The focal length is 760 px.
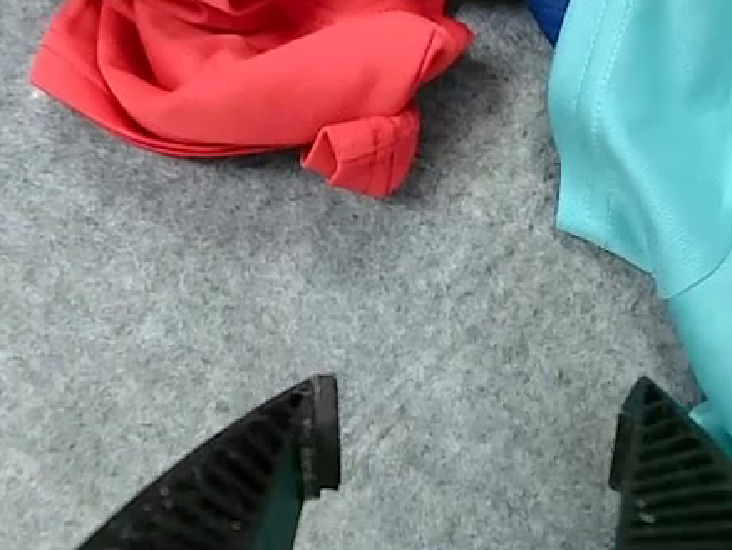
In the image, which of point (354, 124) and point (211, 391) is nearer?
point (354, 124)

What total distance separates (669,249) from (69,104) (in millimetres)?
167

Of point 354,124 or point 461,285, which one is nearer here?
point 354,124

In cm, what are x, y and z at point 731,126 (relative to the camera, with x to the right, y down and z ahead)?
(10.1, -4.1, 21.3)

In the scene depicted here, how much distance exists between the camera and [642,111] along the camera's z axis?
203mm

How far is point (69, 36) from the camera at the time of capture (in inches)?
8.37

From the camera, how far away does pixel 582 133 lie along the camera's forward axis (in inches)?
8.23

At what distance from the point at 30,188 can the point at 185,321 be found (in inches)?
2.46

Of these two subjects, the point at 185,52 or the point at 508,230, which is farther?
the point at 508,230

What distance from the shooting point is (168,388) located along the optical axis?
22.8cm

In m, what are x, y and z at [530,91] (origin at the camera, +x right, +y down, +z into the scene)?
(0.053, -0.059, 0.246)

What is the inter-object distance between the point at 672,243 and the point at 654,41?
5.4cm

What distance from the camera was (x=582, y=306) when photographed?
0.241 meters

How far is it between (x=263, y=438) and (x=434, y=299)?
12.9 centimetres

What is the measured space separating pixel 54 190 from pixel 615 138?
16.4 centimetres

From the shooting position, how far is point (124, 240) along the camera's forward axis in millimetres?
232

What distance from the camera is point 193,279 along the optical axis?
0.232 metres

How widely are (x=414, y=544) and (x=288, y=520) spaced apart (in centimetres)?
12.7

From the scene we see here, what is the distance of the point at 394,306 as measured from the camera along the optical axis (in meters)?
0.236

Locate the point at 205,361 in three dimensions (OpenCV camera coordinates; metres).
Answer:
(-0.048, 0.026, 0.230)

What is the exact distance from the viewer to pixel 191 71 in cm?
19.4
